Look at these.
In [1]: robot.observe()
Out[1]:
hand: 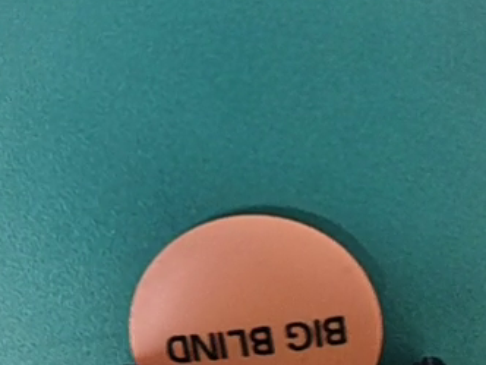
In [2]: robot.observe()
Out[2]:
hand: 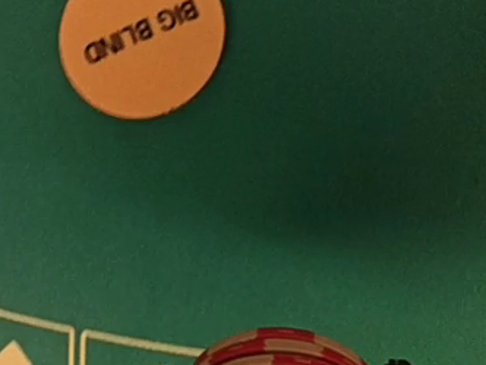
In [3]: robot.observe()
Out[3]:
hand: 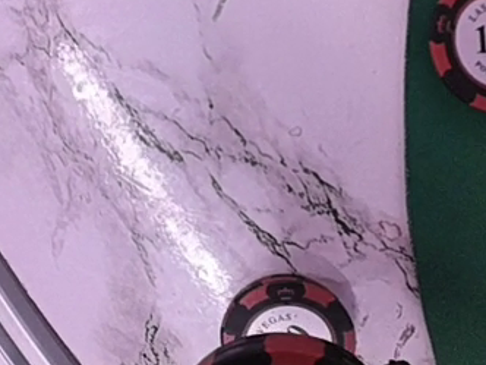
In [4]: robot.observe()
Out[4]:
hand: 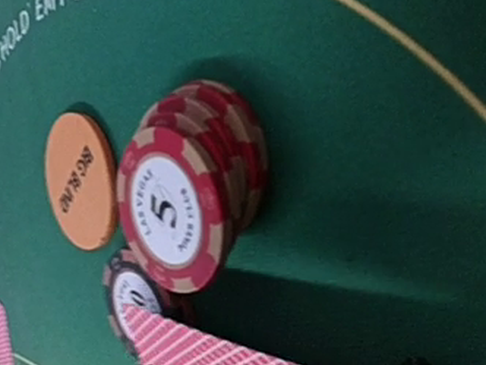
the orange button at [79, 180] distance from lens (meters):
0.17
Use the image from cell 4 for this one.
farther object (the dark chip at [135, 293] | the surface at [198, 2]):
dark chip at [135, 293]
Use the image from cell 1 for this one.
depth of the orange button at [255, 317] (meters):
0.09
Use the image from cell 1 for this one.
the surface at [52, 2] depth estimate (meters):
0.10
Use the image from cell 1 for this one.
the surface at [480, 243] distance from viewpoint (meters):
0.09
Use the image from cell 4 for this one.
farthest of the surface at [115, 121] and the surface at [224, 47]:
surface at [115, 121]
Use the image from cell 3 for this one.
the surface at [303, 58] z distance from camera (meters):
0.14
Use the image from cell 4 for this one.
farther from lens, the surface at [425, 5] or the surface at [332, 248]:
surface at [332, 248]
